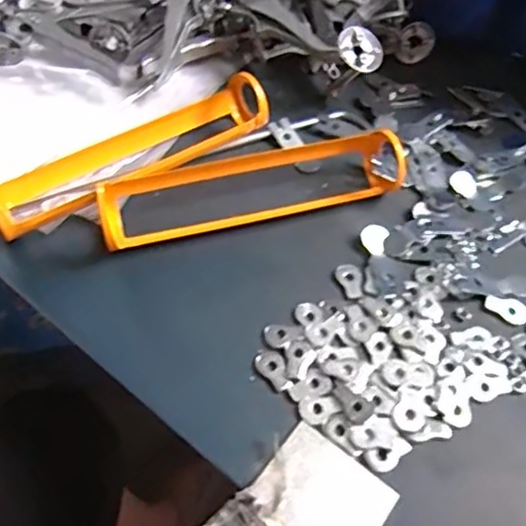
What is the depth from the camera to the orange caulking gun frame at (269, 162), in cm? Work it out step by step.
Edges: (99, 219), (406, 158)
Real span across the view: about 26.0 cm
Span in pixels = sqrt((406 - 99)^2 + (219 - 158)^2) = 313 px
Focal length: about 610 px
Depth = focal length * real span / span in pixels = 610 * 26.0 / 313 = 50.7 cm
